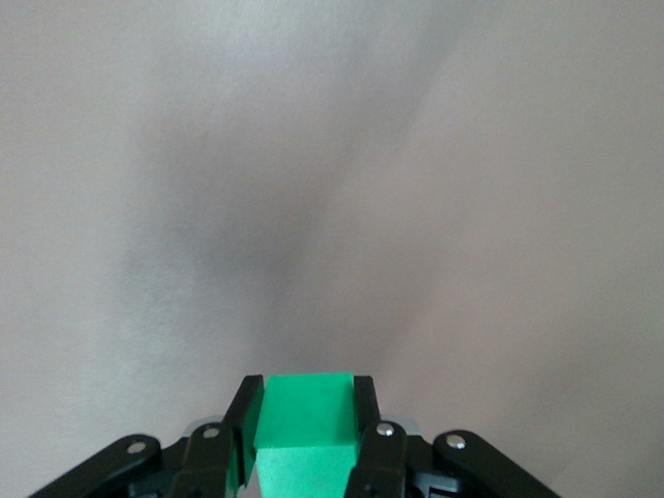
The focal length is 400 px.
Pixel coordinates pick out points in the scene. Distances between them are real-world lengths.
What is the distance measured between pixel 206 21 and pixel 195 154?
7.7 centimetres

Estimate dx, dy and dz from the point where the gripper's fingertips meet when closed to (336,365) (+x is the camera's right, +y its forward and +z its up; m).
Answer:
(0.013, 0.190, -0.042)

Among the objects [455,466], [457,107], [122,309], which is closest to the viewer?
[455,466]

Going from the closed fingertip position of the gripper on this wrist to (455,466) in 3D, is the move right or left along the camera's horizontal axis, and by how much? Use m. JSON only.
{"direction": "right", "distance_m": 0.041}

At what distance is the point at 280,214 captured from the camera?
28.6 centimetres

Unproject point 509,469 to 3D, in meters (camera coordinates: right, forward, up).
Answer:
(0.042, 0.096, -0.053)

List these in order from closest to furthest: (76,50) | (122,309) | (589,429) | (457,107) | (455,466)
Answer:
(455,466) < (76,50) < (457,107) < (122,309) < (589,429)

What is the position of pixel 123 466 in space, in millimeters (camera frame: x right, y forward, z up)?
(-53, 100, -54)

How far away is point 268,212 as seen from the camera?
0.284 m

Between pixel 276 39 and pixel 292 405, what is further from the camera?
pixel 276 39

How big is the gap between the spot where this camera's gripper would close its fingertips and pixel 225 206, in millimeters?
158

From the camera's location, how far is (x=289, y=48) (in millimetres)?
242

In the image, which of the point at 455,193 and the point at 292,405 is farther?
the point at 455,193

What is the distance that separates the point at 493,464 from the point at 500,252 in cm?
25.8

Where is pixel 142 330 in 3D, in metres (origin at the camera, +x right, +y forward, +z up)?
(-0.147, 0.306, -0.061)

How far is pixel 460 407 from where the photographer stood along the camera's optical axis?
0.404 meters

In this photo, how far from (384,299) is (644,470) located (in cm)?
46.7

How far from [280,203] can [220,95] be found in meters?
0.079

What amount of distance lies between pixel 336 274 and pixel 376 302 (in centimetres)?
4.4

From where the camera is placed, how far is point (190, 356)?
1.061 feet

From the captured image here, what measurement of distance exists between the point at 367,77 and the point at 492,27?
86mm

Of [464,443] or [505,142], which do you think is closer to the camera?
[464,443]

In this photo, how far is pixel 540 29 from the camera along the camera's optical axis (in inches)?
10.24

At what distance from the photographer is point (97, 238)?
10.64 inches

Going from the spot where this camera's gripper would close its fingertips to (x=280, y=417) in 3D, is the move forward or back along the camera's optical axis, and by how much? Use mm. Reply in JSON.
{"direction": "back", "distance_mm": 28}

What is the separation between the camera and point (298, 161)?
0.892 ft

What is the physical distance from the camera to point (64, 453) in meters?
0.341
